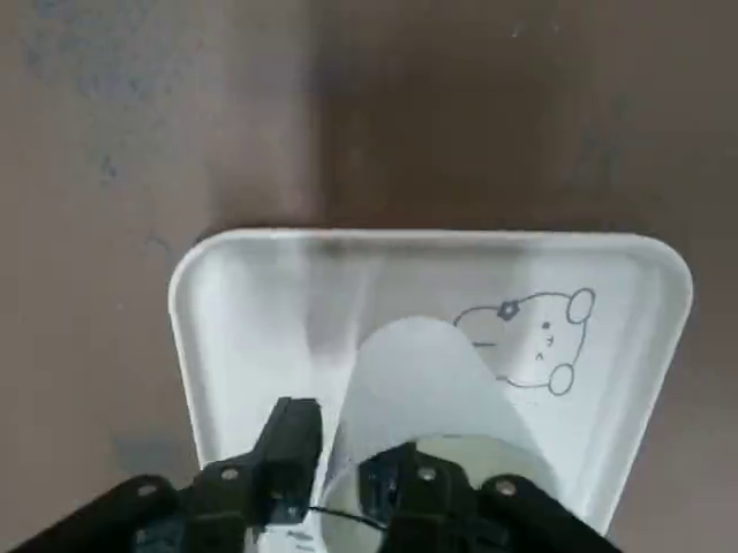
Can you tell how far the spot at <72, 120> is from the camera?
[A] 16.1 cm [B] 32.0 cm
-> A
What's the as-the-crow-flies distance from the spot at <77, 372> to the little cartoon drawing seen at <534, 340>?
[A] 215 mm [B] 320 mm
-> A
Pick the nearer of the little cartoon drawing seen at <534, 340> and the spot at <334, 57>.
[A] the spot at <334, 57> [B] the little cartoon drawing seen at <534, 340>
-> A
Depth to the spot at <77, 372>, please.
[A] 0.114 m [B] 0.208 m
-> B
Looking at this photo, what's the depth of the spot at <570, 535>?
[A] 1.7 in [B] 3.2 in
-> B
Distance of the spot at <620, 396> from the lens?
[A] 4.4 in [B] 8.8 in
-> B
